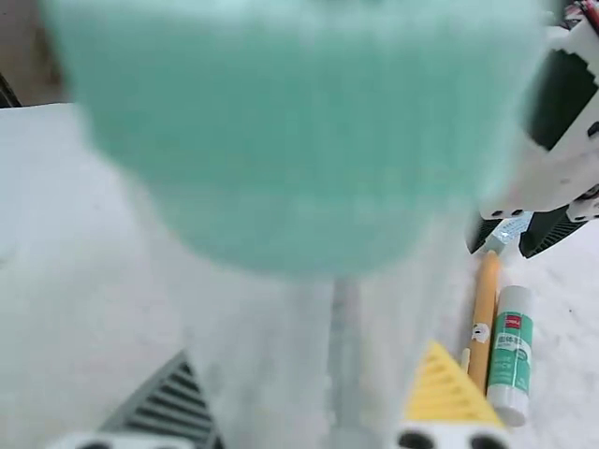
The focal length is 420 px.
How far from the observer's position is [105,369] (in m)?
0.233

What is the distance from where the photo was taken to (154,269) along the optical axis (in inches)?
11.04

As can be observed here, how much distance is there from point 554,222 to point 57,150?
0.382 m

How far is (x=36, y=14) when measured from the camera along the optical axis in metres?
1.013

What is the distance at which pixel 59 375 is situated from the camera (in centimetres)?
23.0

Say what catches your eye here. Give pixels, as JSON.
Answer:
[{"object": "pouch wall", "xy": [309, 310]}]

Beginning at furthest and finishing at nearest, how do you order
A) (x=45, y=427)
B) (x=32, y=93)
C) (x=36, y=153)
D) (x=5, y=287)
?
(x=32, y=93) → (x=36, y=153) → (x=5, y=287) → (x=45, y=427)

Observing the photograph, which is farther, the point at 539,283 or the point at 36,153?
the point at 36,153

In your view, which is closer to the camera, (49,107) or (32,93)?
(49,107)

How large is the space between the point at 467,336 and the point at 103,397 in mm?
205

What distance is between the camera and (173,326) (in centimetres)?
25.1

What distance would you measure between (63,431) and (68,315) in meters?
0.070

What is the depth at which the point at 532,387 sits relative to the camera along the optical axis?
0.231 meters

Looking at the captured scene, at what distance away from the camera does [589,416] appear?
0.724ft

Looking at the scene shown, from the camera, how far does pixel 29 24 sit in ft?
3.183

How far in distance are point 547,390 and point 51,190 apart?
0.365m

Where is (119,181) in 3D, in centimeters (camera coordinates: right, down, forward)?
(-14.6, -3.4, 34.3)

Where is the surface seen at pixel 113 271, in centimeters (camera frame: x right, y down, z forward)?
(-12.2, 3.2, 27.9)
